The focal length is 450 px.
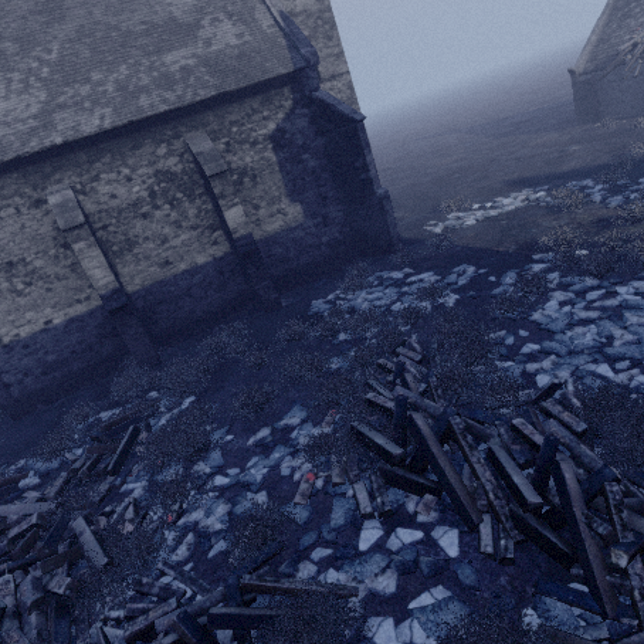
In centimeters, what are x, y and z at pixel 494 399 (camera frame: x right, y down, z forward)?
(279, 124, 723)

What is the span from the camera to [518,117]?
3958 cm

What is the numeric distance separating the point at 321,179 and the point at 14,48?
32.3 feet

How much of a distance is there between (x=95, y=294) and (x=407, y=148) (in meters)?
39.2

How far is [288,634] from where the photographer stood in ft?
16.4

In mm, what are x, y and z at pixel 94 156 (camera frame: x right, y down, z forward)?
(-6682, -4894, 13594)

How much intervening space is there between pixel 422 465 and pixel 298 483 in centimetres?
215

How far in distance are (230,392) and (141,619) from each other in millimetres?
5820

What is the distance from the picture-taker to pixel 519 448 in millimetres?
6205

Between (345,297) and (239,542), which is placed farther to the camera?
(345,297)

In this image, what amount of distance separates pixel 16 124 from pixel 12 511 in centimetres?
1025

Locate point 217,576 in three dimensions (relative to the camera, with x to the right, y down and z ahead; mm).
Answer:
(-1456, 3589, 6555)

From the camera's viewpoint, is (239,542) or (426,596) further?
(239,542)

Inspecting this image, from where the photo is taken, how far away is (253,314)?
16083mm

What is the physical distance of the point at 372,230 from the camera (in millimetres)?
16744

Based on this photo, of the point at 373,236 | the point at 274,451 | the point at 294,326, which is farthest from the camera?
the point at 373,236

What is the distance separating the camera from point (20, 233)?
13.4m

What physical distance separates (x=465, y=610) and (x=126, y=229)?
44.8 ft

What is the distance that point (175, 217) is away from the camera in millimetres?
14846

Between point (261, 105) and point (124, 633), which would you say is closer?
point (124, 633)

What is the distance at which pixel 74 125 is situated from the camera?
1305 centimetres

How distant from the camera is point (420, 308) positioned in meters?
11.4

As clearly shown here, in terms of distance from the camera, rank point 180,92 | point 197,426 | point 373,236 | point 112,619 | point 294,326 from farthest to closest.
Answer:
1. point 373,236
2. point 180,92
3. point 294,326
4. point 197,426
5. point 112,619
